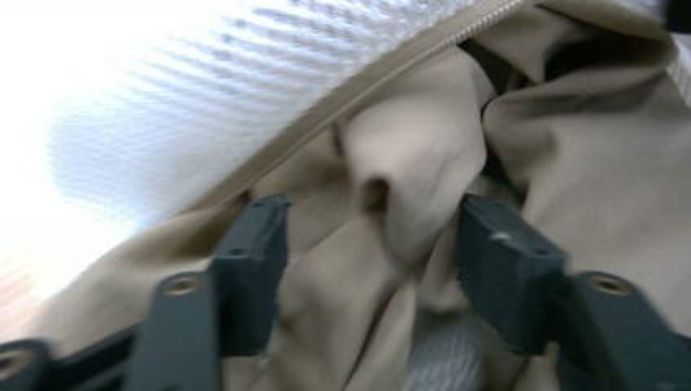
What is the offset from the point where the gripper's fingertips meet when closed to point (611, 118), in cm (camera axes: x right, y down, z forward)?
(7.7, -3.3, 0.1)

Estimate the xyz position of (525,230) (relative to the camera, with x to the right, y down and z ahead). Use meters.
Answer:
(0.039, 0.008, 0.077)

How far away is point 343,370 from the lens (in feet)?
0.295

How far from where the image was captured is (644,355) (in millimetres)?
49

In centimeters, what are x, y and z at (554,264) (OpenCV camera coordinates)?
(4.0, 1.3, 6.7)

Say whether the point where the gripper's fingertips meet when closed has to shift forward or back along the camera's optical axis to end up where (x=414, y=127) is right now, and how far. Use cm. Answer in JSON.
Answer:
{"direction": "back", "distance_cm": 2.4}

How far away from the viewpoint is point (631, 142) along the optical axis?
111 millimetres

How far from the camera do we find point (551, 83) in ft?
0.371

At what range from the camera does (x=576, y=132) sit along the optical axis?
0.111 m

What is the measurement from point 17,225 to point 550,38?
0.242 meters

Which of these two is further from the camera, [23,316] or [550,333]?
[23,316]

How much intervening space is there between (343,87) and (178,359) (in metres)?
0.068

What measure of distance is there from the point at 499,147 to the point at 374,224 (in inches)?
2.15

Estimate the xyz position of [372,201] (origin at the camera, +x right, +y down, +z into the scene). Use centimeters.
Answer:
(0.7, 0.1, 9.4)

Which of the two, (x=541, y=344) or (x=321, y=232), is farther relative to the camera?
(x=321, y=232)

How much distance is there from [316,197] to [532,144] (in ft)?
0.233

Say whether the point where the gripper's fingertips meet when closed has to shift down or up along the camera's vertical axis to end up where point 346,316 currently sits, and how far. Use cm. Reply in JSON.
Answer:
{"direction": "down", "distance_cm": 2.3}

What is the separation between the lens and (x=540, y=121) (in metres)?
0.113

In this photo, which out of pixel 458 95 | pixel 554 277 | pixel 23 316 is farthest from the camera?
pixel 23 316

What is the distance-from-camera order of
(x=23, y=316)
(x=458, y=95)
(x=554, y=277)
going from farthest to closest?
(x=23, y=316)
(x=458, y=95)
(x=554, y=277)

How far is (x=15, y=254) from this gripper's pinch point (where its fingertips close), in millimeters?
177

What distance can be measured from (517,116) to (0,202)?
0.759 ft

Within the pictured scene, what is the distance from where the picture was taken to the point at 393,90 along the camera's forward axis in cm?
9.4

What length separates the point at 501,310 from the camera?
2.91 inches

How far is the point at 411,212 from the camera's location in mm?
86

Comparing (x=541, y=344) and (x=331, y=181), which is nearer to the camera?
(x=541, y=344)
